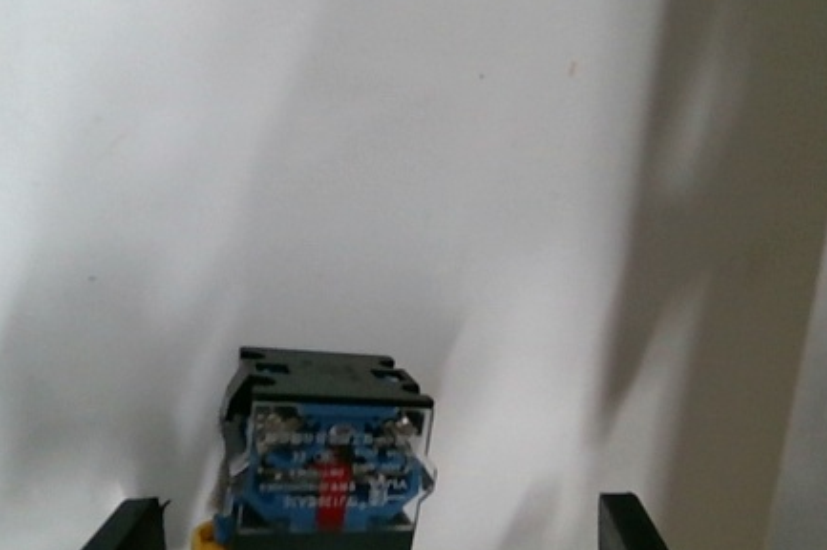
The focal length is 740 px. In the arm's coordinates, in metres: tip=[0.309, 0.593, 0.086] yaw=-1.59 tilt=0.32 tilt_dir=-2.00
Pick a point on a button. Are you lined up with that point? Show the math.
Button: at (321, 497)
Where the gripper would land: (381, 510)
Offset right in the image ≈ -0.017 m
Offset up in the image ≈ 0.024 m
Image right, in the arm's axes = (cos(yaw), sin(yaw)) = (cos(-1.59), sin(-1.59)) = (-0.019, -1.000)
Image up, in the arm's axes = (-sin(yaw), cos(yaw)) = (1.000, -0.019)
Move = offset right * image right + offset up * image up = -0.017 * (-0.019, -1.000) + 0.024 * (1.000, -0.019) = (0.024, 0.017) m
Goal = tip + move = (0.309, 0.593) + (0.024, 0.017) = (0.333, 0.610) m
Distance to move = sqrt(0.024^2 + 0.017^2) = 0.029 m
Lined up (within 0.02 m)? 0.029 >= 0.02, so no
